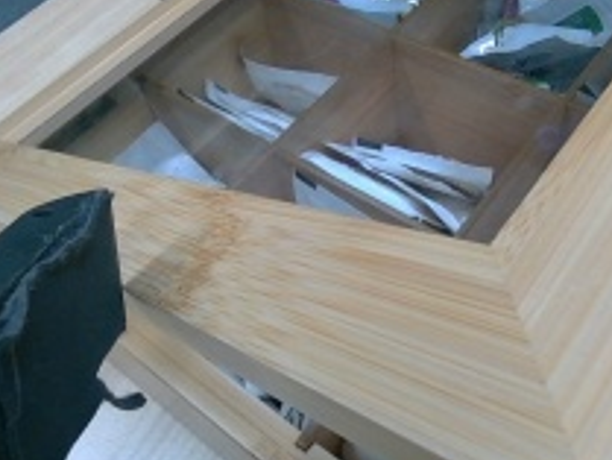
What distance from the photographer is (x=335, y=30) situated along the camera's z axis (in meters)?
0.257

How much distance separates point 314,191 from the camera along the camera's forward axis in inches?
8.15

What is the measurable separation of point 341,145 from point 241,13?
0.077 m

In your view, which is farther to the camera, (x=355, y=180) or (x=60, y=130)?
(x=60, y=130)

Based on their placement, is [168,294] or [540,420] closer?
[540,420]

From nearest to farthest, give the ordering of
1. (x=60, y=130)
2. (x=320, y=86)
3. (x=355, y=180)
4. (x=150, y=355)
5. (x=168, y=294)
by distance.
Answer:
(x=168, y=294)
(x=150, y=355)
(x=355, y=180)
(x=60, y=130)
(x=320, y=86)

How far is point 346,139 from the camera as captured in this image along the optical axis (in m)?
0.243

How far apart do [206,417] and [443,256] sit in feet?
0.322

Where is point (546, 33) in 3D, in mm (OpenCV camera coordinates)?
(94, -77, 246)

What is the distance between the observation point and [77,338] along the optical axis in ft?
0.278

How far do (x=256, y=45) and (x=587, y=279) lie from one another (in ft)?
0.755

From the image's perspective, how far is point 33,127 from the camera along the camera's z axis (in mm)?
230

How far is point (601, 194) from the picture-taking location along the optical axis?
84 mm

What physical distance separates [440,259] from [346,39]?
184 mm

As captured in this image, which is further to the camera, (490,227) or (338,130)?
(338,130)

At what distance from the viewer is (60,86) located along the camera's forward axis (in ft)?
0.779

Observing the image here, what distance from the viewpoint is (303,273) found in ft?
0.329

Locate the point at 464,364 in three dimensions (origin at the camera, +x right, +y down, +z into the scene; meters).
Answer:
(0.019, 0.016, 0.076)

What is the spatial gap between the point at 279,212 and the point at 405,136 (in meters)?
0.158

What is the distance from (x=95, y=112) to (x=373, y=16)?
0.401 ft

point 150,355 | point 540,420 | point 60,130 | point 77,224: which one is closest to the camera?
point 540,420

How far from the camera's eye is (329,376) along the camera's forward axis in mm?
84

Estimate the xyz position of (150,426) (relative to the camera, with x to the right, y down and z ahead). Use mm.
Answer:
(-59, 74, 240)
